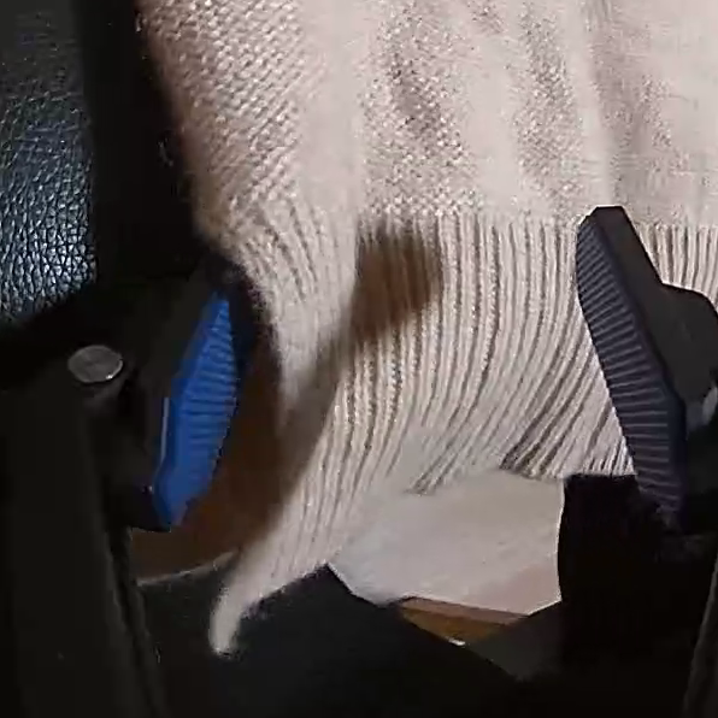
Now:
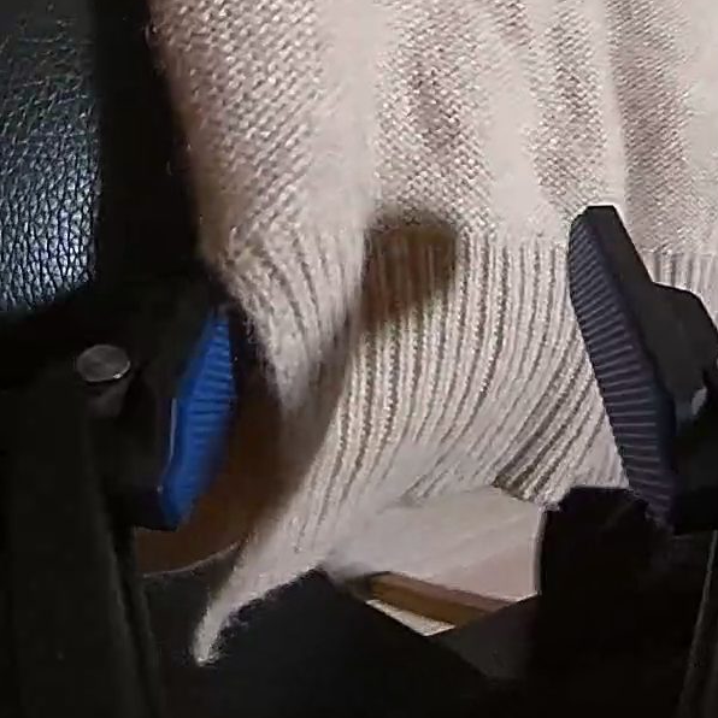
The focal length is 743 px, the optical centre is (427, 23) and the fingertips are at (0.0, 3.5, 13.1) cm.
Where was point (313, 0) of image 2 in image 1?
out of view
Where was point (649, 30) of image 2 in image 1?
[624, 18]
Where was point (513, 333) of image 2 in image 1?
[510, 310]
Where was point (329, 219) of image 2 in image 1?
[321, 194]
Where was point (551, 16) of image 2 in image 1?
[520, 6]
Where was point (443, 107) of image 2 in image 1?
[423, 94]
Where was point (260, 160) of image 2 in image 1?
[254, 135]
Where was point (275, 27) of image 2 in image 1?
[258, 13]
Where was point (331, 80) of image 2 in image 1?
[314, 64]
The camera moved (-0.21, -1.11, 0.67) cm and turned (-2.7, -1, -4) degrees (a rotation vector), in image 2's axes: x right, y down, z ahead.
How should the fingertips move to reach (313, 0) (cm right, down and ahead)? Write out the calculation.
In image 1: out of view, so can't triangulate
Estimated depth ≈ 13.2 cm
Right of the camera = (x − centre x) × depth / focal length = (313 − 427) × 13.2 / 743 = -2.0 cm
Down from the camera = (y − centre y) × depth / focal length = (0 − 23) × 13.2 / 743 = -0.4 cm
From the fingertips = (right, down, depth) − fingertips = (-2.0, -0.4, 13.2) − (0.0, 3.5, 13.1) = (-2.0, -3.9, 0.1) cm
Is that point where the fingertips would close? no
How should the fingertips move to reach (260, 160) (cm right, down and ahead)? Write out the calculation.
In image 1: (254, 135)
Lens distortion: small
With the camera's turn undone = (254, 135) rotated by (2.7, 1, 4) degrees = (262, 87)
Parallax in y = 87 − 160 = -73 px
Pixels from centre = 87 − 23 = 64 px
Depth = (focal length × move down − pixels from centre × move ahead) / parallax = (743 × (-1.11) − 64 × 0.67) / (-73) = (-824.73 − 42.88) / (-73) = -867.61 / (-73) = 11.9 cm
Right of the camera = (x − centre x) × depth / focal length = (260 − 427) × 11.9 / 743 = -2.7 cm
Down from the camera = (y − centre y) × depth / focal length = (160 − 23) × 11.9 / 743 = 2.2 cm
From the fingertips = (right, down, depth) − fingertips = (-2.7, 2.2, 11.9) − (0.0, 3.5, 13.1) = (-2.7, -1.3, -1.2) cm
Is that point where the fingertips would close? maybe
